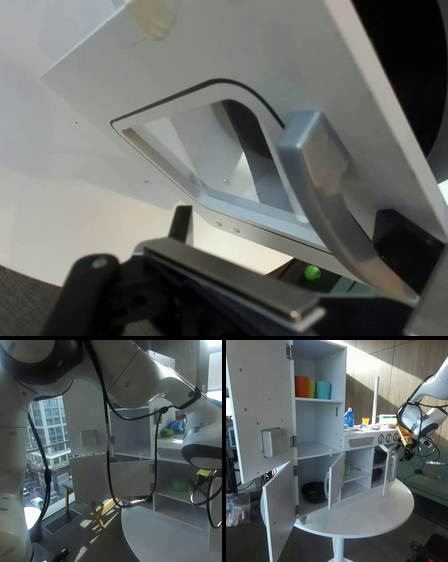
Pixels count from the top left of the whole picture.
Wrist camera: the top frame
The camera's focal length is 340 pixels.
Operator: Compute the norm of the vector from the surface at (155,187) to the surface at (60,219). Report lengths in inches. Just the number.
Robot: 4.7
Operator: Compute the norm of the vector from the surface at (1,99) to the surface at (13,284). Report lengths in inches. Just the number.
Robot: 35.6
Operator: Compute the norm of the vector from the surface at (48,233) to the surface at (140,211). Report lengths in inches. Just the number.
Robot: 4.2
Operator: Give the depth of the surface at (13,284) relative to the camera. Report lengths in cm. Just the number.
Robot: 102.7
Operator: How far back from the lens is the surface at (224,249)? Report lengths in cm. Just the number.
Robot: 52.5
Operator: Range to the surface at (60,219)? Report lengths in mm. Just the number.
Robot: 383
